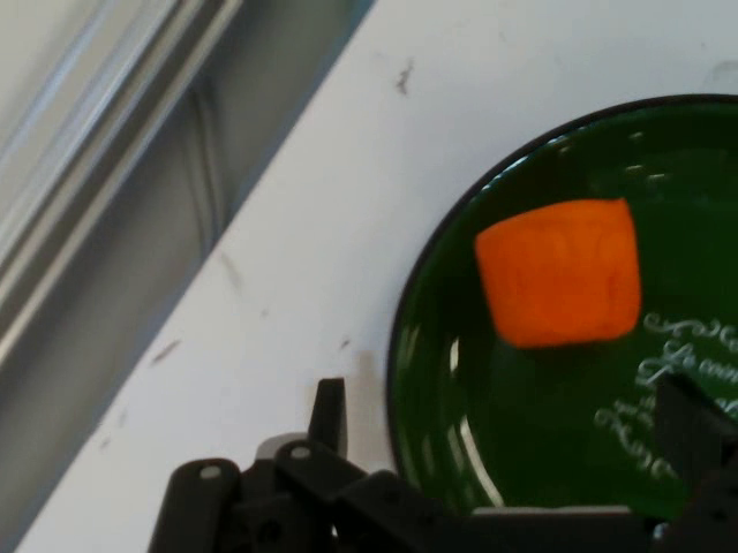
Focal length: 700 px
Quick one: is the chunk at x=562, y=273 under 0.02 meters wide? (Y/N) N
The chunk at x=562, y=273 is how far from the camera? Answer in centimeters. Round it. Roughly 25 centimeters from the viewpoint.
